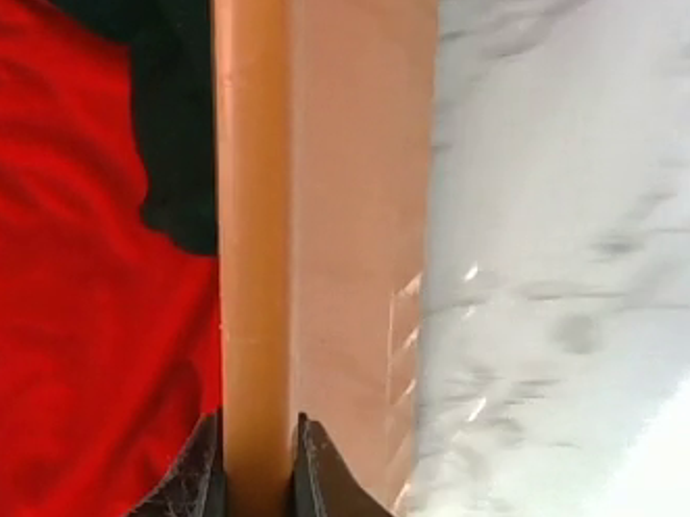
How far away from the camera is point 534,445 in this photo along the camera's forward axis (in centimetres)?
27.2

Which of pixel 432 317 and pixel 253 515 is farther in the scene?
pixel 432 317

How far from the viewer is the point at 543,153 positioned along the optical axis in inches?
9.91

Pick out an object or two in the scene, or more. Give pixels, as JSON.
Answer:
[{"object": "orange basket", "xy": [330, 134]}]

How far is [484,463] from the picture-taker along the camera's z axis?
0.280 meters

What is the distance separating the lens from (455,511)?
0.288 metres

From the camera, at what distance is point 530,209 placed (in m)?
0.256

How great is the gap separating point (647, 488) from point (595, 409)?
0.030 meters

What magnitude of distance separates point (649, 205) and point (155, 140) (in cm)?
14.8

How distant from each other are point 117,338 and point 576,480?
0.159 meters

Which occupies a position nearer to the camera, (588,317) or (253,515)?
(253,515)

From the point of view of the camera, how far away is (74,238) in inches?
10.57

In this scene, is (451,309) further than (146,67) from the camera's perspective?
Yes

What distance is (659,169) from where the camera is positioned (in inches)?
9.53

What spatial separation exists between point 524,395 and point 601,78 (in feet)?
0.330

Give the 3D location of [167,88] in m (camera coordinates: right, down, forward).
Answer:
(-0.054, -0.051, 0.246)

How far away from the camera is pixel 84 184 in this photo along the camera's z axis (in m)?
0.265

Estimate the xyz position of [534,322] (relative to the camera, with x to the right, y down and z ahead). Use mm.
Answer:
(60, 21, 263)
